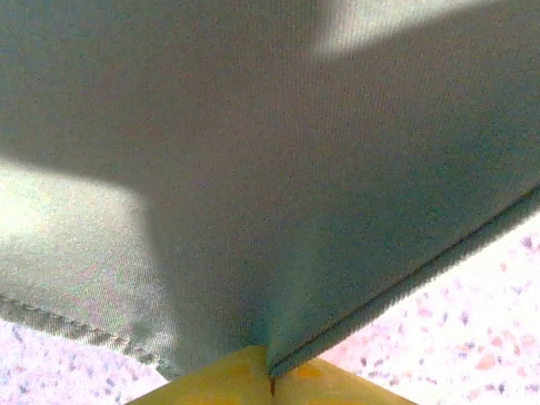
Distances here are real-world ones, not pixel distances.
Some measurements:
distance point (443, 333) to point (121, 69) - 9 centimeters.
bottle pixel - Not in this picture.
